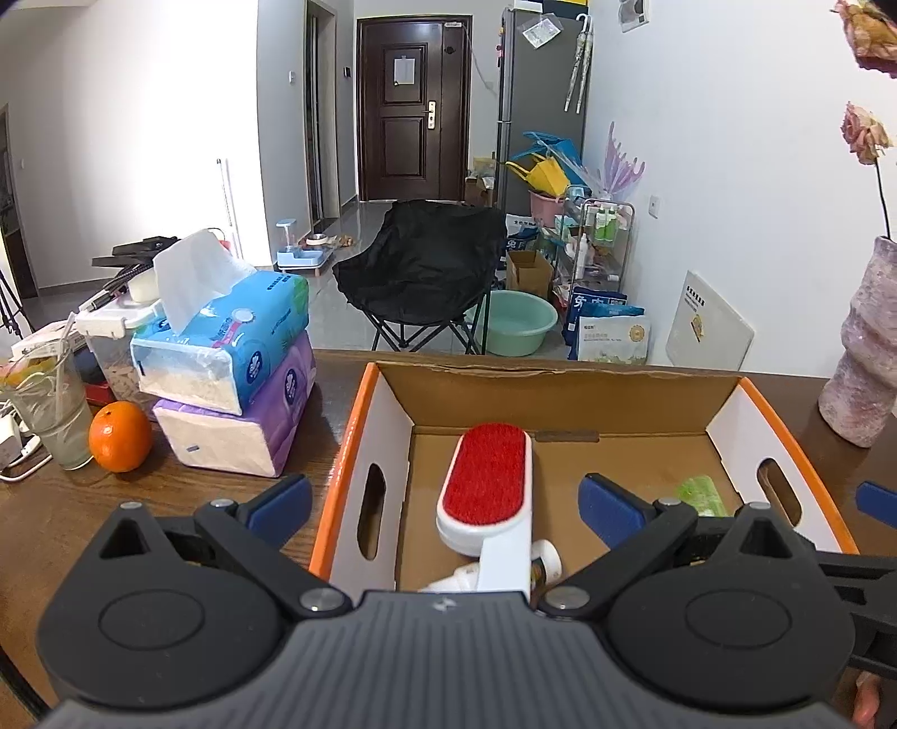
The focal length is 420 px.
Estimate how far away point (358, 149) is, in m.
3.944
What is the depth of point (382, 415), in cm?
29.4
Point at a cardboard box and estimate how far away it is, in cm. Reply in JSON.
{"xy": [531, 272], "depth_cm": 200.4}
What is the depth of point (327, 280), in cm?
243.8
